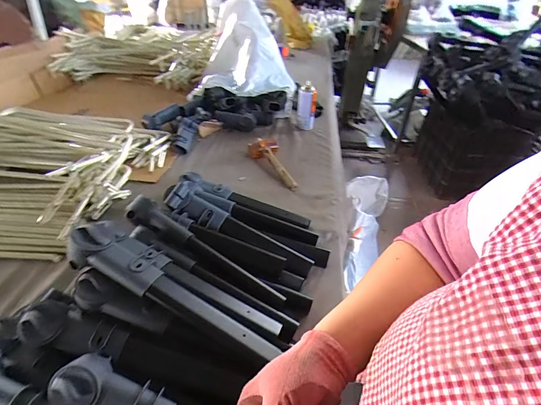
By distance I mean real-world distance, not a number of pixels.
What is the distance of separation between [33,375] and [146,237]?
274 mm

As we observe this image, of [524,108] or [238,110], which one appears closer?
[238,110]

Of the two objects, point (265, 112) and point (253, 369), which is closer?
point (253, 369)

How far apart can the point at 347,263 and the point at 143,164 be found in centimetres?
74.4

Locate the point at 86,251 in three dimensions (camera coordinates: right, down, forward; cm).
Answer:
(-29.4, 7.9, 49.6)

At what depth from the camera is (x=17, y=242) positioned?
2.502 feet

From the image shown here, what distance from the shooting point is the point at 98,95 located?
1.601m

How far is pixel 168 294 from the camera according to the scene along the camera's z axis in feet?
1.642

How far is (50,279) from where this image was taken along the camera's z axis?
0.705m

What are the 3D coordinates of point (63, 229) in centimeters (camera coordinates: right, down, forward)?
(-51.2, 6.6, 76.8)

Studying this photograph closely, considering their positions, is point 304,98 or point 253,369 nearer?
point 253,369

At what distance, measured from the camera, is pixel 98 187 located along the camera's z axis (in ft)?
2.730

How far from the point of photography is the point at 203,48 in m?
1.866

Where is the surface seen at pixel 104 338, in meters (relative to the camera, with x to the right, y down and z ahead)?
(-0.259, 0.213, 0.484)

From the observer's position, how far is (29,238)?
2.514ft

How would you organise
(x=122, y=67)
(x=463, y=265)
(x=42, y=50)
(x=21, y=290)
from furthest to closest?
(x=122, y=67) → (x=42, y=50) → (x=21, y=290) → (x=463, y=265)

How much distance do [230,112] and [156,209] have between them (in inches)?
27.69

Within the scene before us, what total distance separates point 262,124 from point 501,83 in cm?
147.1

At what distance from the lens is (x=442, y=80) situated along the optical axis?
192.5 cm

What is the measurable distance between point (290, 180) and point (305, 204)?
4.53 inches

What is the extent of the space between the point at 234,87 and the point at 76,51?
1098 mm

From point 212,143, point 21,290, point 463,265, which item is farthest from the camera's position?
point 212,143

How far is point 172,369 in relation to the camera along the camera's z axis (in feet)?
1.586
